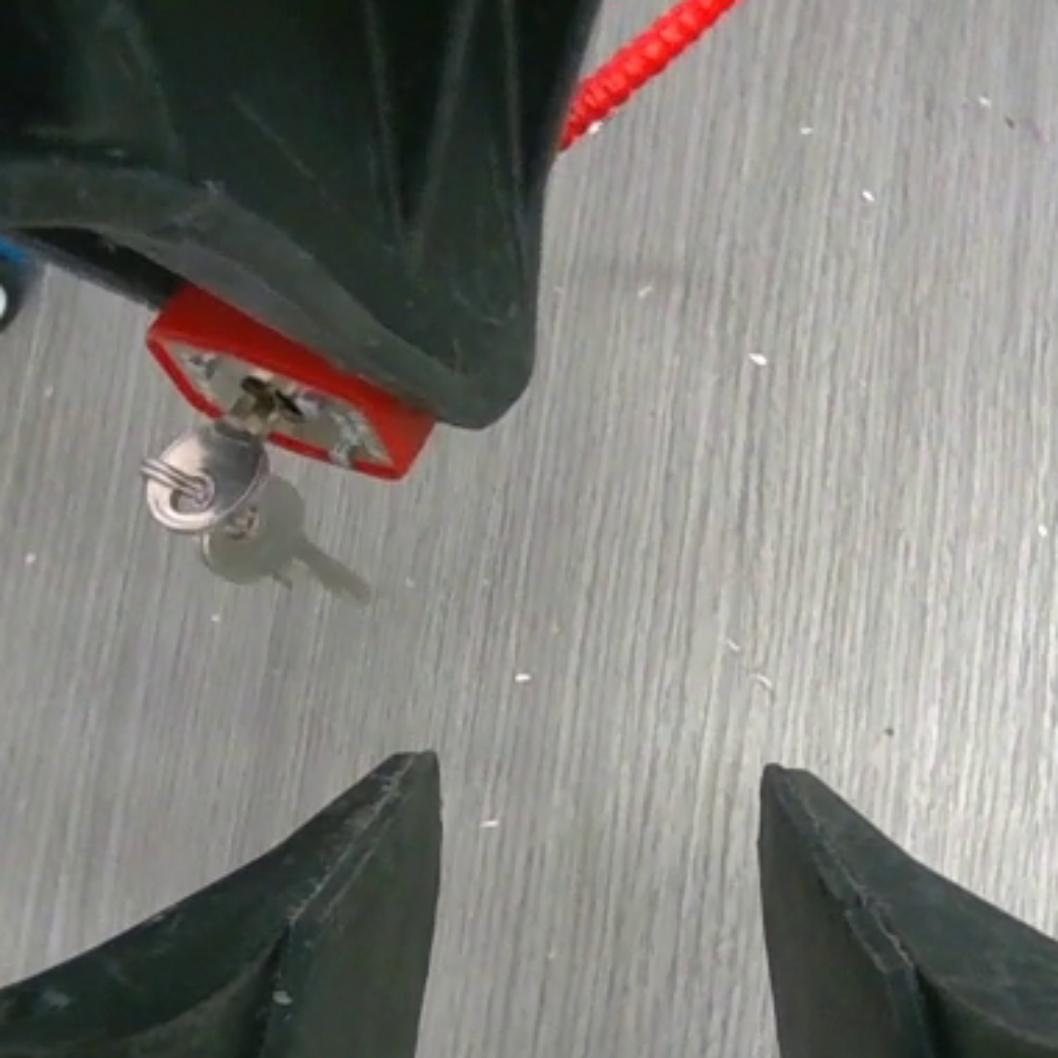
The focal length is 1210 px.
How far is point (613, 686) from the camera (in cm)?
28.2
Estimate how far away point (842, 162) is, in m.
0.30
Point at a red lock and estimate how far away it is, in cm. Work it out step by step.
Position in the image: (349, 424)
Edges: (153, 323), (408, 466)
Apparent size = √((408 - 153)² + (466 - 323)²) = 292 px
Real size ≈ 3.3 cm
Distance from the camera = focal length × real size / apparent size = 1210 × 3.3 / 292 = 13.7 cm
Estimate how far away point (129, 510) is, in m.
0.30
